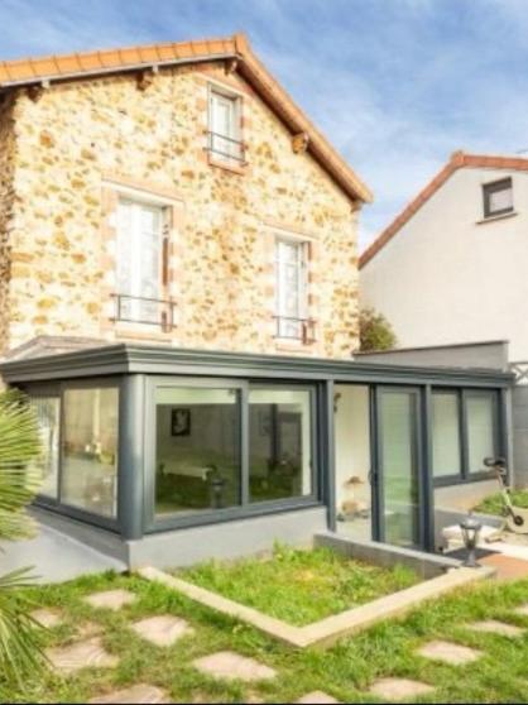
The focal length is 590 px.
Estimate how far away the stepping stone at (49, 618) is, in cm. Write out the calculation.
Edge pixels: (33, 613), (60, 625)
Actual size ≈ 21.8 cm
Size in pixels = √((60 − 33)² + (625 − 613)²) = 30 px
Depth = focal length × actual size / size in pixels = 590 × 21.8 / 30 = 428.7 cm
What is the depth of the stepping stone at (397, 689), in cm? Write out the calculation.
Edge pixels: (369, 687), (434, 690)
Actual size ≈ 38.0 cm
Size in pixels = √((434 − 369)² + (690 − 687)²) = 65 px
Depth = focal length × actual size / size in pixels = 590 × 38.0 / 65 = 344.9 cm
